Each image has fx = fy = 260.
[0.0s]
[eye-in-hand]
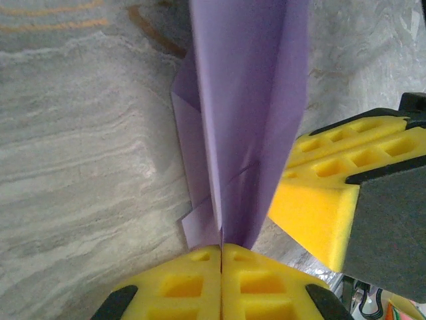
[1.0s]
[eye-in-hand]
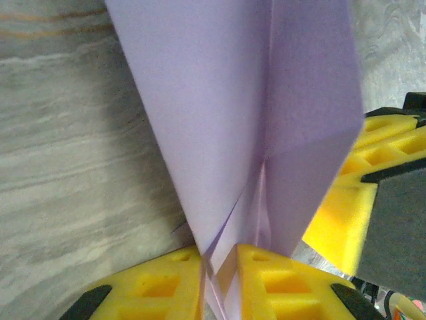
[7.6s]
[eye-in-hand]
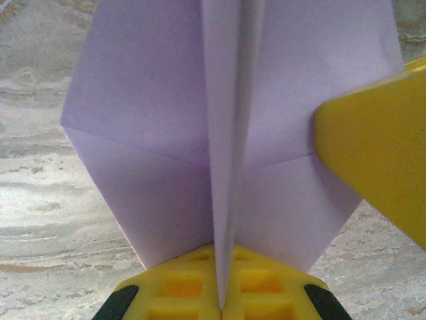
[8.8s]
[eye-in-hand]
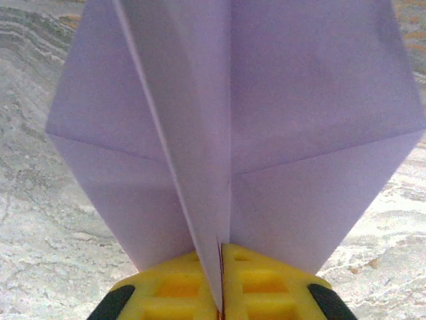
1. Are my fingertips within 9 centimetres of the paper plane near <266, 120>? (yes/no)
Yes.
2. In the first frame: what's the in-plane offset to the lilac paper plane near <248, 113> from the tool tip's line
Right by 1.0 centimetres and up by 4.6 centimetres.
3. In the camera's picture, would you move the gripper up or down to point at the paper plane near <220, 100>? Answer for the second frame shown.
Up.
